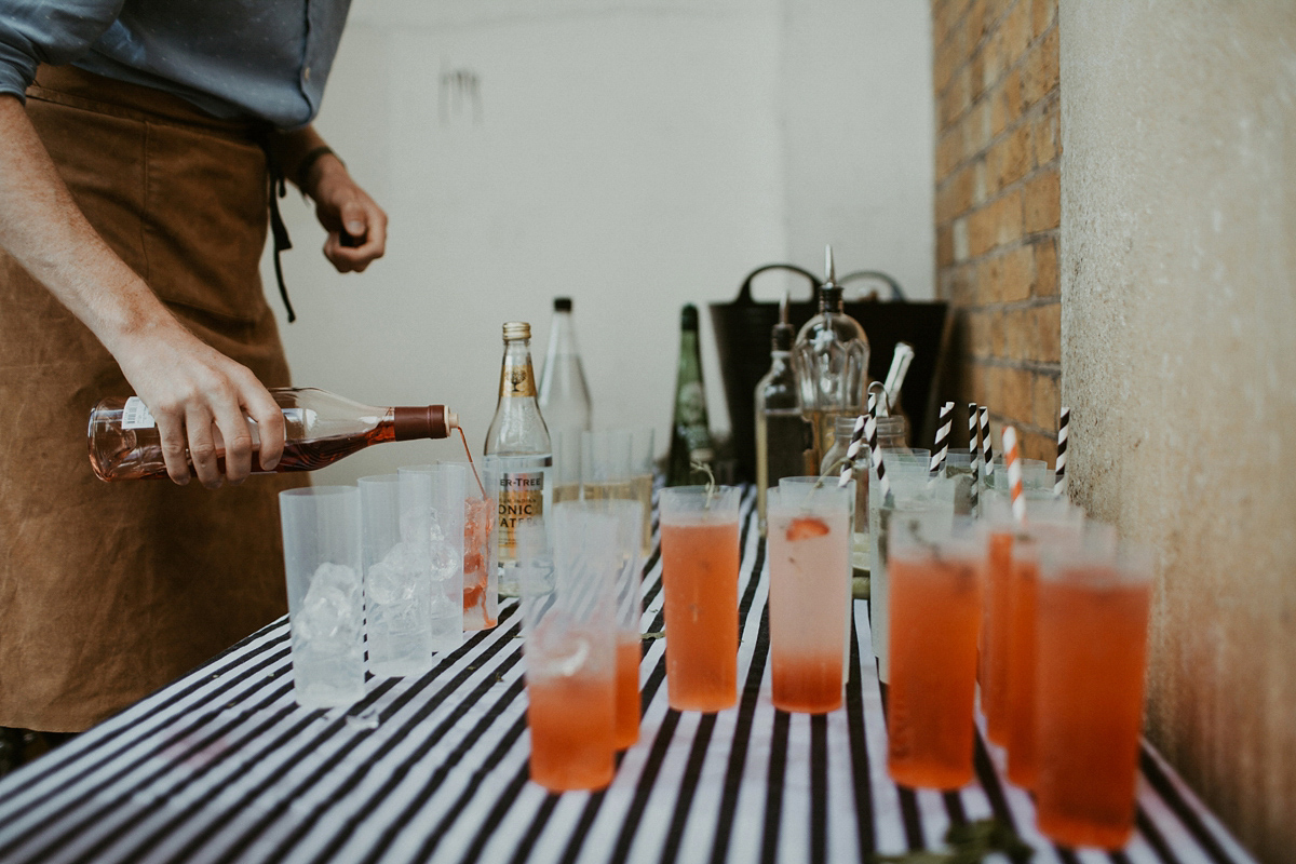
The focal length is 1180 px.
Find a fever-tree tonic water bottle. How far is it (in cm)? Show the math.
Position in the image: (518, 450)
Edge pixels: (513, 596), (521, 322)
Apparent size = √((521 - 513)² + (596 - 322)²) = 274 px
True size ≈ 24.0 cm
Distance = focal length · true size / apparent size = 1180 · 24.0 / 274 = 103.4 cm
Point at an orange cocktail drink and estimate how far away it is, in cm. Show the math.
Position in the image: (1090, 697)
Edge pixels: (1084, 845), (1097, 559)
Apparent size = √((1097 - 1084)² + (845 - 559)²) = 286 px
True size ≈ 15.0 cm
Distance = focal length · true size / apparent size = 1180 · 15.0 / 286 = 61.9 cm
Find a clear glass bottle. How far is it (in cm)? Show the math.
Position in the image: (302, 432)
Edge pixels: (90, 444), (458, 421)
Apparent size = √((458 - 90)² + (444 - 421)²) = 369 px
True size ≈ 29.5 cm
Distance = focal length · true size / apparent size = 1180 · 29.5 / 369 = 94.3 cm
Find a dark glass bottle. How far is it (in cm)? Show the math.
Position in the image: (689, 410)
Edge pixels: (688, 485), (689, 304)
Apparent size = √((689 - 688)² + (485 - 304)²) = 181 px
True size ≈ 21.5 cm
Distance = focal length · true size / apparent size = 1180 · 21.5 / 181 = 140.2 cm
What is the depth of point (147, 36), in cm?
100.6
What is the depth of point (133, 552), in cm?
104.5
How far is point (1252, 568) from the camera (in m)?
0.657
